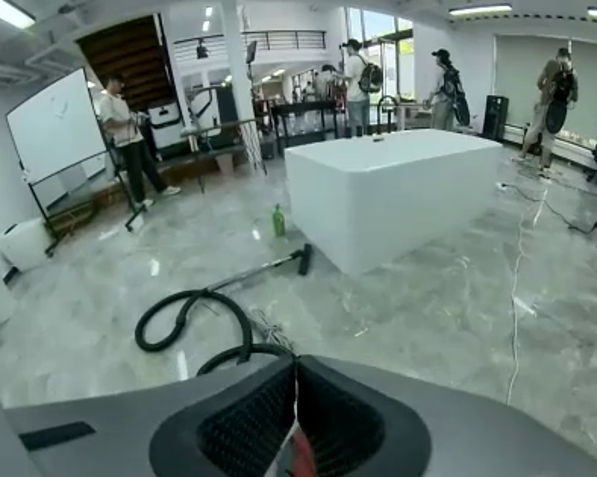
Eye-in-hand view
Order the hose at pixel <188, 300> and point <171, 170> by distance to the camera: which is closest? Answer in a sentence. The hose at pixel <188, 300> sits closer.
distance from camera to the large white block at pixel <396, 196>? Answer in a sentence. I'd say 1.05 m.
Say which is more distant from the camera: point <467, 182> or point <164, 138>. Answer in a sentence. Point <164, 138> sits farther back.
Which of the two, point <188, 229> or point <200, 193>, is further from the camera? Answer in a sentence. It would be point <200, 193>.
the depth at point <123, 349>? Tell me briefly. Looks like 0.92 m.
